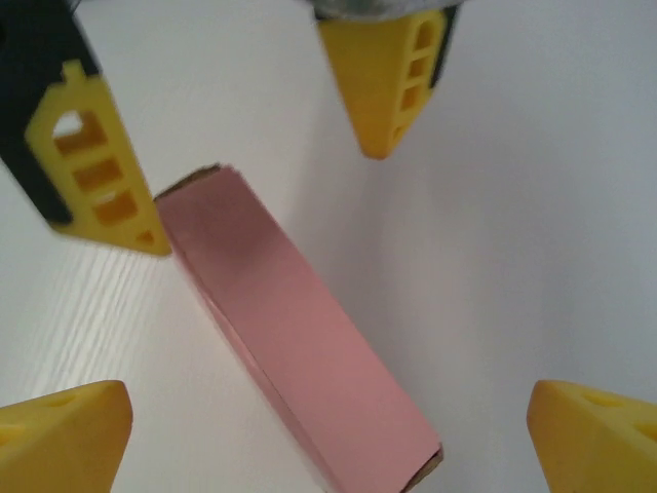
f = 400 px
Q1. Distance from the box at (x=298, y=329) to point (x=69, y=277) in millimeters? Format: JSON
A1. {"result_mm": 170}

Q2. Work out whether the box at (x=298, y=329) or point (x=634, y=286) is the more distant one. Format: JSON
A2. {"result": "point (x=634, y=286)"}

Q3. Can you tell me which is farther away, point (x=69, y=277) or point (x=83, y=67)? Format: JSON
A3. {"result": "point (x=69, y=277)"}

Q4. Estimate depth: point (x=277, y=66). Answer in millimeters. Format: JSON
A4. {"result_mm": 329}

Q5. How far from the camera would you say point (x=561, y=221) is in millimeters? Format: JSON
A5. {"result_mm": 319}

